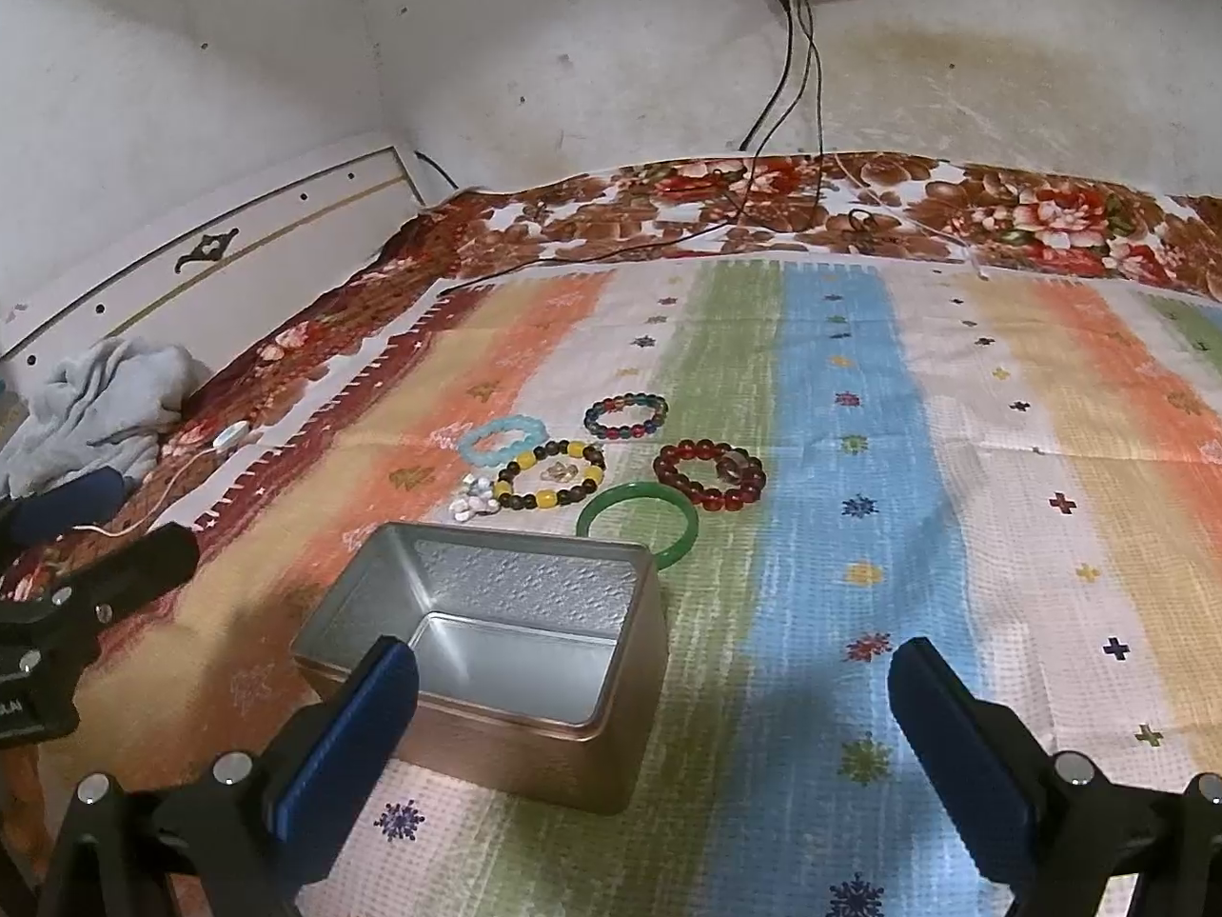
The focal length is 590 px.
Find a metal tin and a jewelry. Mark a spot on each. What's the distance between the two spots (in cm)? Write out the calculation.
Metal tin: pixel (538, 639), depth ≈ 28.9 cm
Jewelry: pixel (532, 428), depth ≈ 46.3 cm
Gap in the image plane ≈ 13.0 cm
Depth gap = 46.3 − 28.9 = 17.4 cm
Distance = √(gap in the image plane² + depth gap²) = √(13.0² + 17.4²) = 21.7 cm
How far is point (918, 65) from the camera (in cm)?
79.3
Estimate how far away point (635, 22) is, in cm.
89.5
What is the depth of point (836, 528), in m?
0.33
